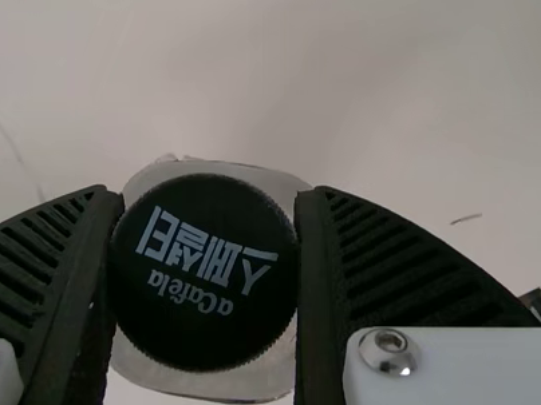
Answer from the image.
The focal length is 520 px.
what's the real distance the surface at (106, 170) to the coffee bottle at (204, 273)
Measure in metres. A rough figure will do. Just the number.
0.26
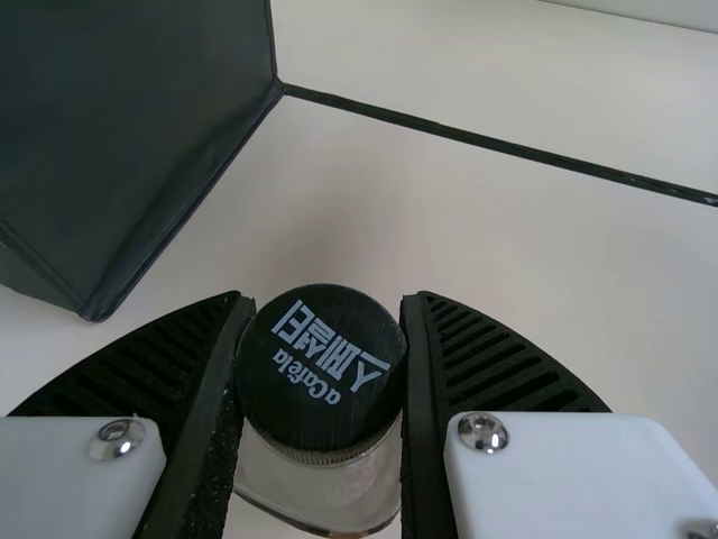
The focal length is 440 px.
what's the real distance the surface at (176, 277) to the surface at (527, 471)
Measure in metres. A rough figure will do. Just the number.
0.30
